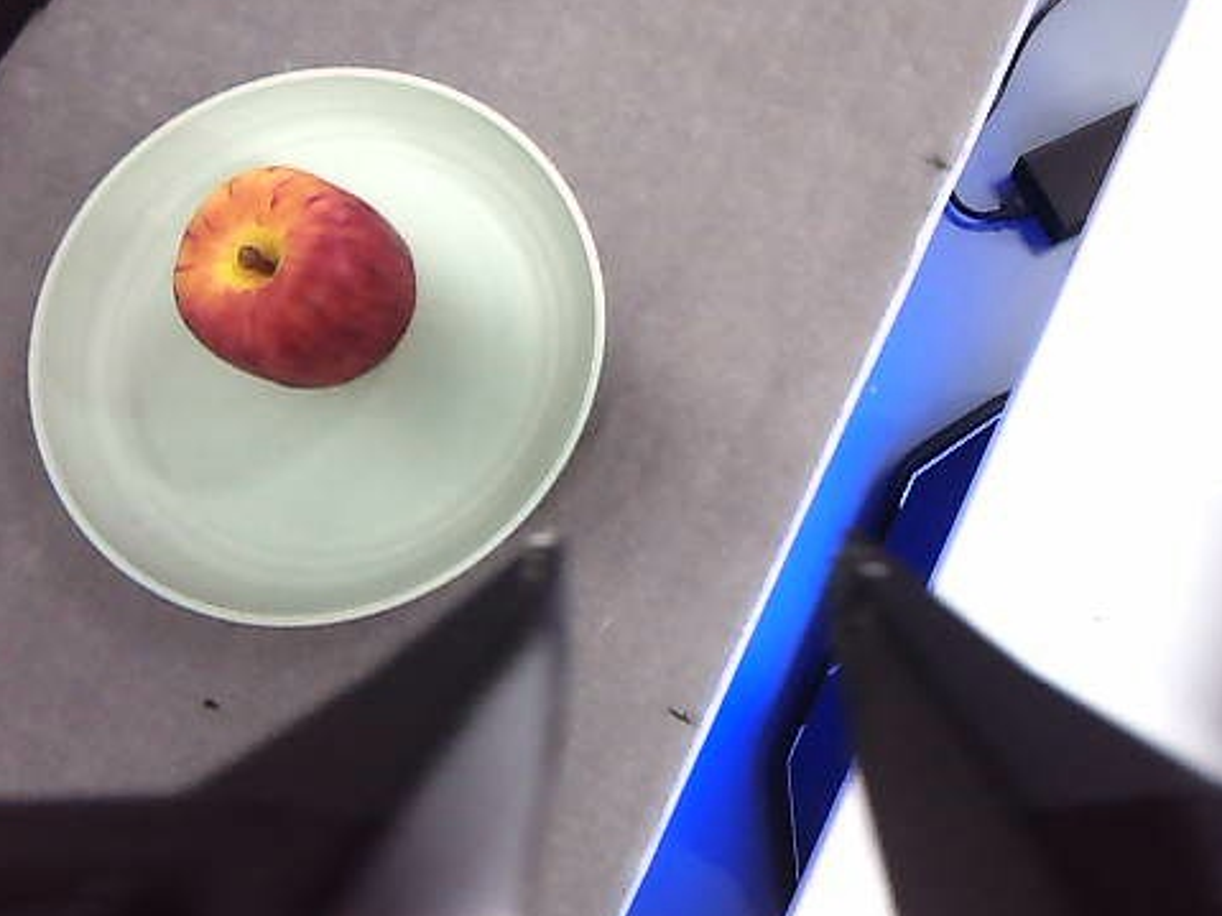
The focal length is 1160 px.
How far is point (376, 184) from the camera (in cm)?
43.0
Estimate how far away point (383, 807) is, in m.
0.077
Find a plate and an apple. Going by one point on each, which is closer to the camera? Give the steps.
Plate: pixel (264, 503), depth ≈ 40.4 cm
Apple: pixel (292, 279), depth ≈ 36.0 cm
Depths: 36.0 < 40.4
Answer: apple
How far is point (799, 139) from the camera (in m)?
0.433
